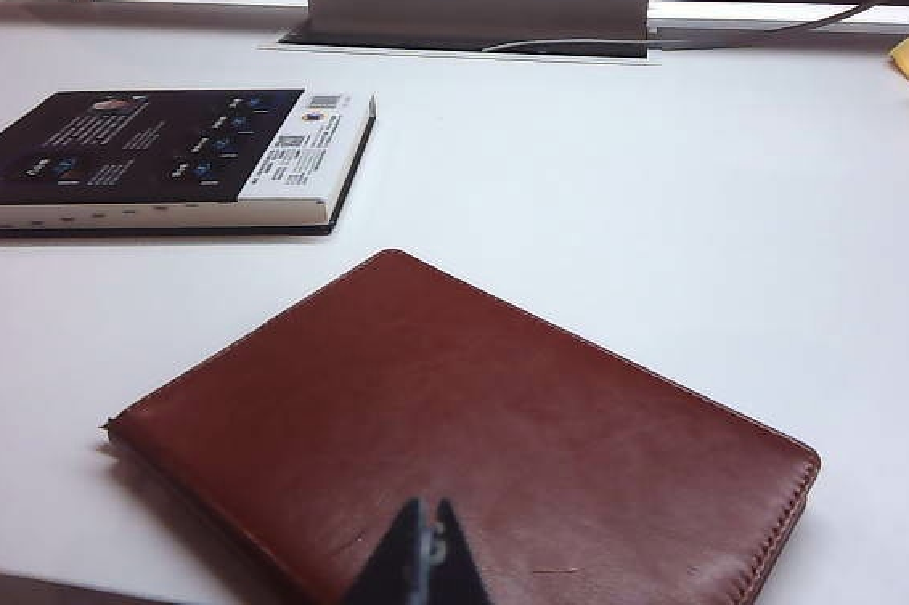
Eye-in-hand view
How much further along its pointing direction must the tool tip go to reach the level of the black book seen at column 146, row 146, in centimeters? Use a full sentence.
To be level with the black book seen at column 146, row 146, the gripper must still advance 36.4 cm.
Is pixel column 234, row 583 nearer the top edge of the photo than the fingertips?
No.
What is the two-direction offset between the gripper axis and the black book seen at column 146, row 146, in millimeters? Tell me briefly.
You'd move 222 mm to the left and 128 mm down.
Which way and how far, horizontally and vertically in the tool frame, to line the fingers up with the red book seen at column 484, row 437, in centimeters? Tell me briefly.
It's 0.4 cm to the right and 12.2 cm down.
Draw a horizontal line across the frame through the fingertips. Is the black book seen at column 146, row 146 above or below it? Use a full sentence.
The black book seen at column 146, row 146 appears above the fingertips in the frame.
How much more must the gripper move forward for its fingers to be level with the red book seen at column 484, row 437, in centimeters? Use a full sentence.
Depth-wise, along the approach, the red book seen at column 484, row 437 lies in front of the fingers by 12.0 cm.
